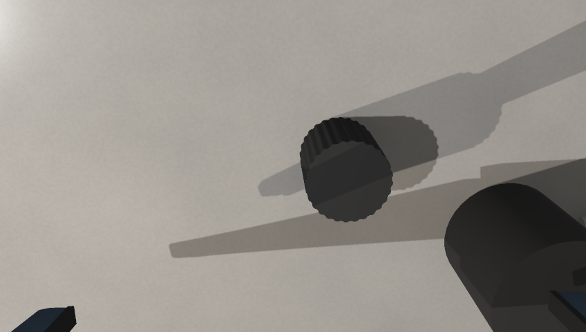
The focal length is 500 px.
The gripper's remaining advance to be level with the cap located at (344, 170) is 10 mm.
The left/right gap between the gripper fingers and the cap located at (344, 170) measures 7 mm right.
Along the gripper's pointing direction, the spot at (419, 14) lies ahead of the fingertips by 24 mm.
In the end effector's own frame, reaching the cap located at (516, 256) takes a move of 43 mm right, 10 mm up and 4 mm forward.
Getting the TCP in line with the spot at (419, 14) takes 25 mm right and 60 mm up.
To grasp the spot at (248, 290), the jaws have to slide left.
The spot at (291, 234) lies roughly 32 mm from the fingertips.
